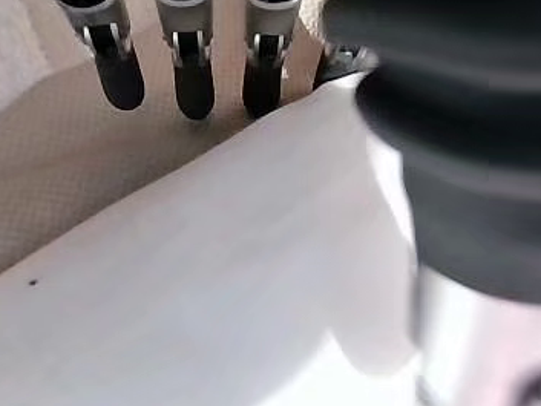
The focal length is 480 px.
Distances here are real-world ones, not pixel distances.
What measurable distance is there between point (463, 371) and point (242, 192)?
6.8cm

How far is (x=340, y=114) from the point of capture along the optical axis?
0.513ft

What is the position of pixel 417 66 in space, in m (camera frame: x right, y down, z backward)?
(0.019, -0.018, -0.067)

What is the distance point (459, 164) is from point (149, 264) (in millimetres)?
85

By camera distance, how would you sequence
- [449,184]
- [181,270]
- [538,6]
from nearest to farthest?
[538,6]
[449,184]
[181,270]

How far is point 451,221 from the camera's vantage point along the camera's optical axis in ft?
0.27

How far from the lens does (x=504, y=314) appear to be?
9.0 centimetres

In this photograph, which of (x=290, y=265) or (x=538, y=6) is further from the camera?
(x=290, y=265)

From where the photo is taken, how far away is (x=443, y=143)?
72mm

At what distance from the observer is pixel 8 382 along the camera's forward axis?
0.396ft

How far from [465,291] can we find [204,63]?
0.10m

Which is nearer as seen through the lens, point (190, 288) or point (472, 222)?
point (472, 222)

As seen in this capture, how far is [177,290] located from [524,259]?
8.3 cm

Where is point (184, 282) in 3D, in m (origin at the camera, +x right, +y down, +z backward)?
(-0.024, 0.022, -0.130)

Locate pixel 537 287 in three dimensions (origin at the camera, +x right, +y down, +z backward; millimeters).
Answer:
(43, 14, -84)

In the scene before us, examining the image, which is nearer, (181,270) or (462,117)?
(462,117)

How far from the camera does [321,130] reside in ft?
0.50

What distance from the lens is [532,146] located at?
0.07m

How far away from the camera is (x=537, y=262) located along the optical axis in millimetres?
80

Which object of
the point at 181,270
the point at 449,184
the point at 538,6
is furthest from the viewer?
the point at 181,270

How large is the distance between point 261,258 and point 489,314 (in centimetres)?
6.2

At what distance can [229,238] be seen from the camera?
130 millimetres
